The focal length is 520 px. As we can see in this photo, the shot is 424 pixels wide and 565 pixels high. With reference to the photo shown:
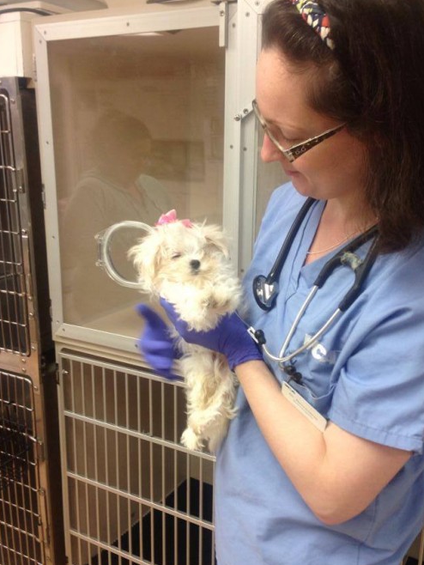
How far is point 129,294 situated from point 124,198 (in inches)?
11.3

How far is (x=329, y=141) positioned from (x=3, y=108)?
39.9 inches

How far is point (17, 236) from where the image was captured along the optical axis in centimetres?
141

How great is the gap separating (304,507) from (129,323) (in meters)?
0.84

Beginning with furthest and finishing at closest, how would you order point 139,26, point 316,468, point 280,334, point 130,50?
1. point 130,50
2. point 139,26
3. point 280,334
4. point 316,468

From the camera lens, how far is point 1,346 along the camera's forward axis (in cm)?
153

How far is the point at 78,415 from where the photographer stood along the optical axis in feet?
4.90

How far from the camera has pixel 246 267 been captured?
3.83 ft

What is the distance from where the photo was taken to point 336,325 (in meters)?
0.71

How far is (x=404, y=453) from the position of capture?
64cm

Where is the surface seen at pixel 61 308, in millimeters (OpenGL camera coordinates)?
(-408, -71, -1425)

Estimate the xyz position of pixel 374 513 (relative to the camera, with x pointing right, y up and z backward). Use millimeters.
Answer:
(225, -320, -718)

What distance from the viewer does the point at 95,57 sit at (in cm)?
141

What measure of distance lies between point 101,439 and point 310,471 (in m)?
1.05

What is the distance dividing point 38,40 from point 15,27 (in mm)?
88

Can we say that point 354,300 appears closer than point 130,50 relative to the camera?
Yes

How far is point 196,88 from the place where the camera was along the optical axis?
1438 mm

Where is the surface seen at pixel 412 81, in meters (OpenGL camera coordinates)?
(0.23, 0.23, -0.60)

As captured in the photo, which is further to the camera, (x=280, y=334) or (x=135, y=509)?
(x=135, y=509)

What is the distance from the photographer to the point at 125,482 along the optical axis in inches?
66.6

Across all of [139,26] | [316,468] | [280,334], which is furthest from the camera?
[139,26]

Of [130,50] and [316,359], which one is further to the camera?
[130,50]

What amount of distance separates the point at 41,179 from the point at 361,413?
1089 mm
